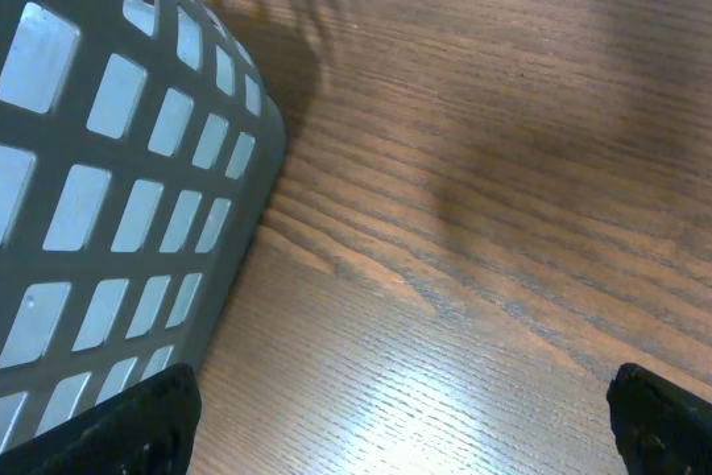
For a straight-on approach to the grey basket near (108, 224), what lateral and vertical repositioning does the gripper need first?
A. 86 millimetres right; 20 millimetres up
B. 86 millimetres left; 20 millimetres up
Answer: B. 86 millimetres left; 20 millimetres up
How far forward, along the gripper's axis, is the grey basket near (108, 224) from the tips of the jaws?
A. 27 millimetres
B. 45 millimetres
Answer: B. 45 millimetres
